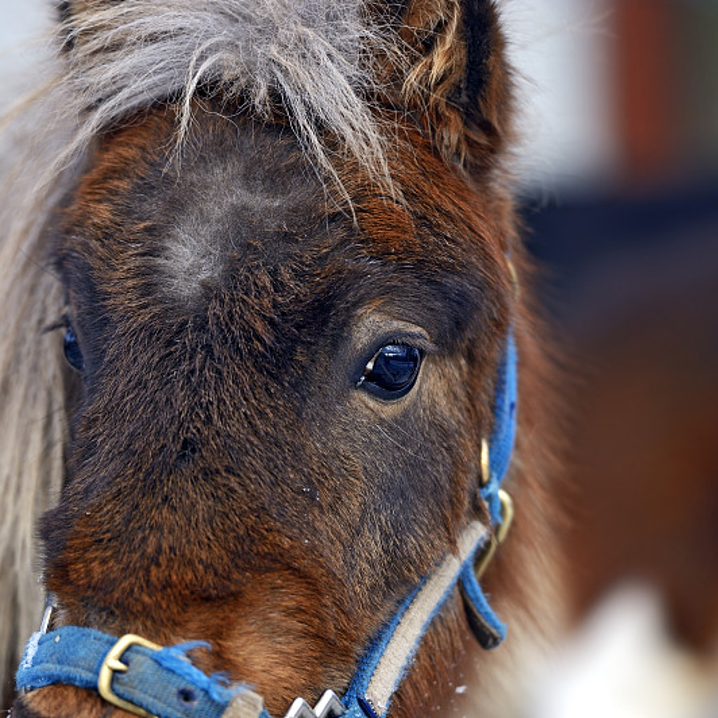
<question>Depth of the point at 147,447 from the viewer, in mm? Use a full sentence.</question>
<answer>The point at 147,447 is at a depth of 468 millimetres.</answer>
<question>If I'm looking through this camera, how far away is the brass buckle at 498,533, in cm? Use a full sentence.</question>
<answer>The brass buckle at 498,533 sits 57.0 centimetres from the camera.</answer>
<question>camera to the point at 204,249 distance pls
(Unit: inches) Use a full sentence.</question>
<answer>The estimated depth of the point at 204,249 from the camera is 19.3 inches.</answer>
